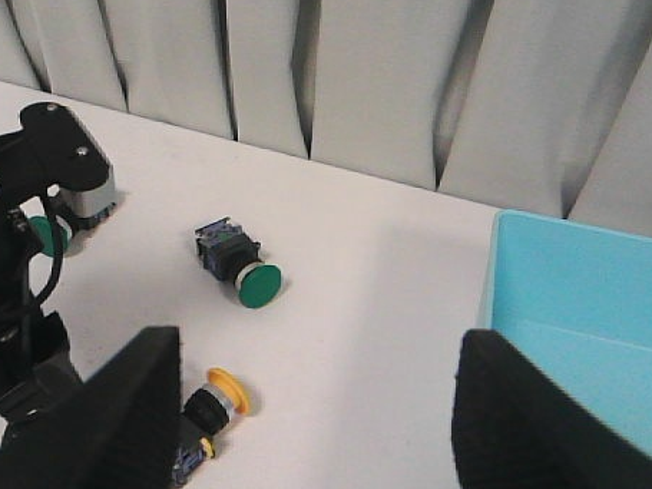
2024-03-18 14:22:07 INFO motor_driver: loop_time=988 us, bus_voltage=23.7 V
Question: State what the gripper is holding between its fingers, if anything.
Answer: The gripper isn't visibly holding anything.

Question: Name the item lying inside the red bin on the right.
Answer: The bin is light blue, and no item is visible in it.

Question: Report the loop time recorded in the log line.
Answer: The recorded loop time is 988 us.

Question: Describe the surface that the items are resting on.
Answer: They are on a plain white tabletop with a pale pleated curtain behind it.

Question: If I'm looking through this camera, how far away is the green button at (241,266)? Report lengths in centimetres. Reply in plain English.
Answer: From the viewpoint of this photo, the green button at (241,266) is 54.1 cm away.

